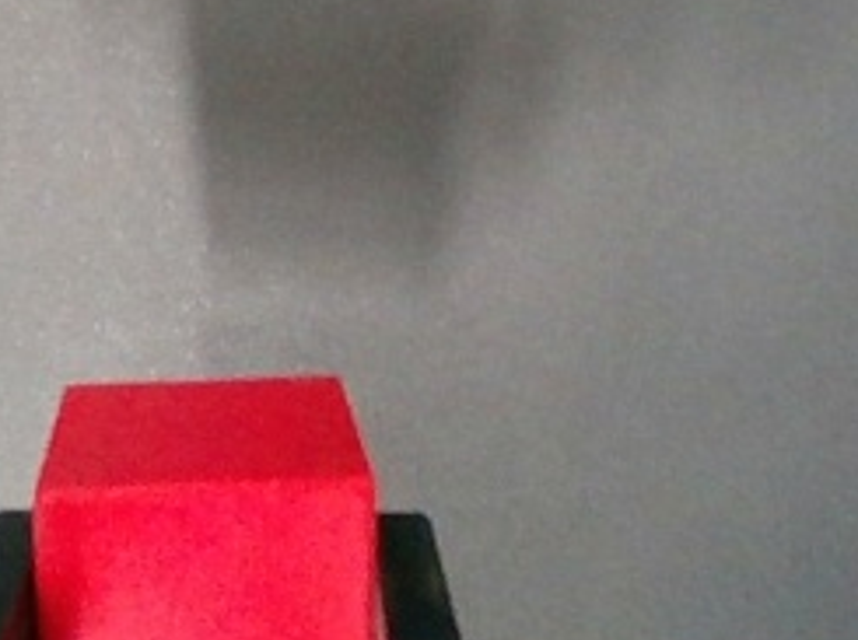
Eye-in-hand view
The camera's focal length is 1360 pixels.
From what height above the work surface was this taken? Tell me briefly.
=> The lens's height over the work surface is 19.5 cm.
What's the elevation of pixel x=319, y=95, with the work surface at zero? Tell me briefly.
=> Measured up from the work surface, pixel x=319, y=95 is at 0.0 cm.
